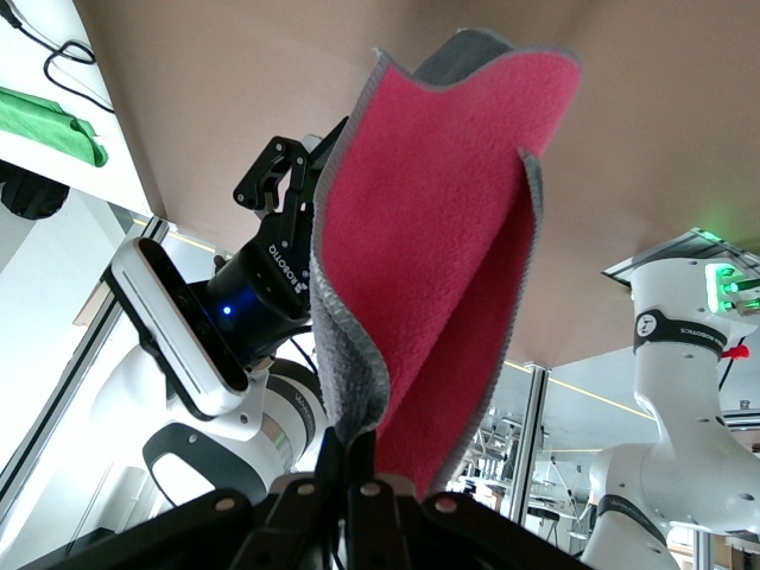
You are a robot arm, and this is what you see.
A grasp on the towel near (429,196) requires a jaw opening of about 91 mm.
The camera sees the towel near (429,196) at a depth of 189 mm.
